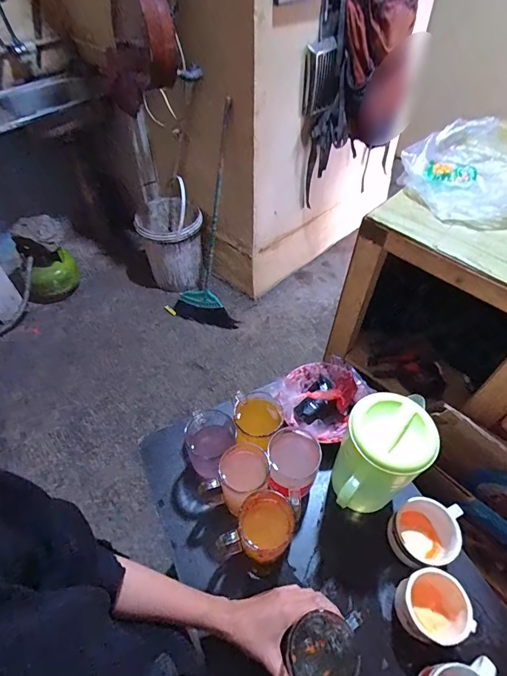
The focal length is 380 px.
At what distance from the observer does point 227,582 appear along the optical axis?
0.556m

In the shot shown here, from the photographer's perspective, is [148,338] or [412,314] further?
[148,338]

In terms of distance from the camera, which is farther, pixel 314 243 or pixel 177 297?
pixel 314 243

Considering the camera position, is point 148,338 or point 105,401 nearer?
point 105,401

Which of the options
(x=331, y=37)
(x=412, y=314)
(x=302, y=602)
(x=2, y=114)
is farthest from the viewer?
(x=2, y=114)

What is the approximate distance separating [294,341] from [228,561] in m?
1.284

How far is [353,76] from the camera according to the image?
150.5 cm

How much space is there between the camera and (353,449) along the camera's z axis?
0.540 meters

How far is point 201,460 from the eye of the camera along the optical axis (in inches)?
21.55

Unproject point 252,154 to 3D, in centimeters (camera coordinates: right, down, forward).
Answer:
(-0.5, -71.1, 148.1)

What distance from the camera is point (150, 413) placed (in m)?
1.512

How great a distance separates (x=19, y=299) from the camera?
1823 millimetres

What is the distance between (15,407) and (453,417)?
160.3 cm

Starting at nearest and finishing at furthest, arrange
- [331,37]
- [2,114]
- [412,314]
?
[412,314], [331,37], [2,114]

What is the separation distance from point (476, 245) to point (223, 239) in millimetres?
1215

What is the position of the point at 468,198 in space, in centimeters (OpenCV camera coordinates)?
(33.1, -21.4, 58.9)

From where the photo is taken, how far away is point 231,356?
167.8cm

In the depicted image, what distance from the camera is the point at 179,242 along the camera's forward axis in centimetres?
172.6

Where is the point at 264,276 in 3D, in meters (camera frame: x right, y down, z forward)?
(0.052, -0.298, 1.870)

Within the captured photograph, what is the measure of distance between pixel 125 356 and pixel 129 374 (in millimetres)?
98

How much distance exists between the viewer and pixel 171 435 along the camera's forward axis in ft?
2.222

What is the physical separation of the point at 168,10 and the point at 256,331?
124.3 cm

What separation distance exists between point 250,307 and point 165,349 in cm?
46.0
